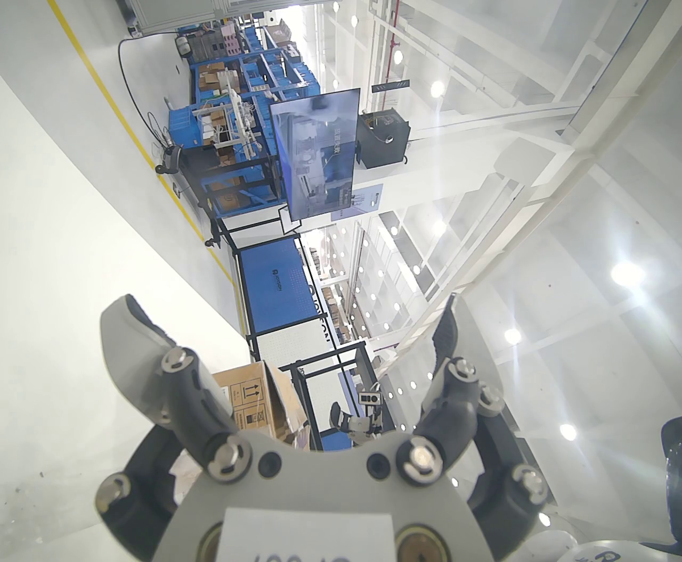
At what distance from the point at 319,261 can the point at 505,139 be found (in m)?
3.91

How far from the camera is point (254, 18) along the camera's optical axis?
437.2 centimetres

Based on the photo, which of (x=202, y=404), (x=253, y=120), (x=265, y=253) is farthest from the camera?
(x=265, y=253)

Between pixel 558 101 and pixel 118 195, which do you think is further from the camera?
pixel 558 101

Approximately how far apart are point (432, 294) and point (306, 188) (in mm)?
3747

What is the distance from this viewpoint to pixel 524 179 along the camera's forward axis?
370.3cm

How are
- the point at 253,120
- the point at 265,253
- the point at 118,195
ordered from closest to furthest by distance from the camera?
the point at 118,195, the point at 253,120, the point at 265,253

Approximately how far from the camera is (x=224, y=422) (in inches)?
2.69

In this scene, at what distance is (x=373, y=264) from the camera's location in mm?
6073

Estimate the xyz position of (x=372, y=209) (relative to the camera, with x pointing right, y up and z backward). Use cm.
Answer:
(74.3, 122.4, -408.2)

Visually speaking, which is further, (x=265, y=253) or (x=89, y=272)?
(x=265, y=253)

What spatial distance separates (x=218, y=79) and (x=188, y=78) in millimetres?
544

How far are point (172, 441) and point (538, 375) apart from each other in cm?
561.7

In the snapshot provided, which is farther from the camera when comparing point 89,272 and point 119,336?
point 89,272

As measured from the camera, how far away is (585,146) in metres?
3.53

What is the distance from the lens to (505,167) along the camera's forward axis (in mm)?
3872

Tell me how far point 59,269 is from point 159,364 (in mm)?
289

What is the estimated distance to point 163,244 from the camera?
73.30 inches

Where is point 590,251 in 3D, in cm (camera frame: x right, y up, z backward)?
(387.1, 50.2, -348.7)

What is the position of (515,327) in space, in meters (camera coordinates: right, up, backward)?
(3.389, -0.747, -4.439)

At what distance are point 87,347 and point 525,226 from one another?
5.54 metres

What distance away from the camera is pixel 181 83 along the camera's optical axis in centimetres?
351.4

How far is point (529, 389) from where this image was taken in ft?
13.88
